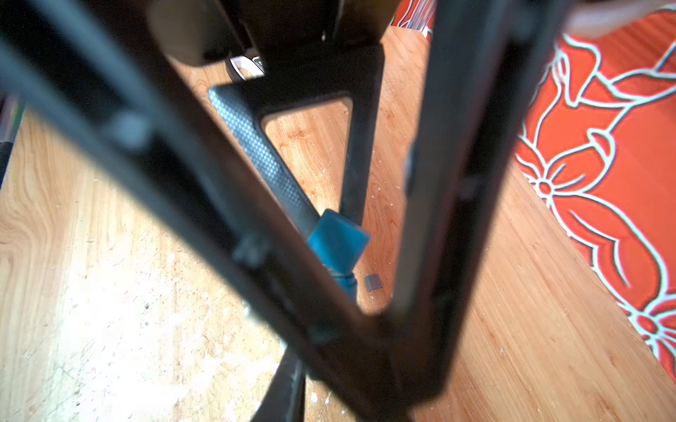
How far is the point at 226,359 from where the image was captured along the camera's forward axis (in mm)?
202

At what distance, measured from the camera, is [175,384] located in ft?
0.61

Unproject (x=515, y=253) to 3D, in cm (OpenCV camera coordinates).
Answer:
(28.1, 6.6, 36.1)

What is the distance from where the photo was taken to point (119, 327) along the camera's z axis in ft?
0.63

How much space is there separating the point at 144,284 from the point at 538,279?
492mm

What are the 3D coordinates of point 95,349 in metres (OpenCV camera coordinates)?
(-0.182, 0.103, 0.182)

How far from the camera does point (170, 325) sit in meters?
0.20

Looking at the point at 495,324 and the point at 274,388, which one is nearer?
the point at 274,388

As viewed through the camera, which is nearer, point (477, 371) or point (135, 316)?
point (135, 316)

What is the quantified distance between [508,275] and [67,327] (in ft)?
1.57

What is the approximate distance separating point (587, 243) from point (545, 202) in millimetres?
89

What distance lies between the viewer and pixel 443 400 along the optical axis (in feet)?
0.77

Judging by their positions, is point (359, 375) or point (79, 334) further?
point (79, 334)

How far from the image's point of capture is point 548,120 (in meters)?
0.43

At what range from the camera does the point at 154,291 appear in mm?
210

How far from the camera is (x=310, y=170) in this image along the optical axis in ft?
1.06

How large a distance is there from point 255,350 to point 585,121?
0.58 m
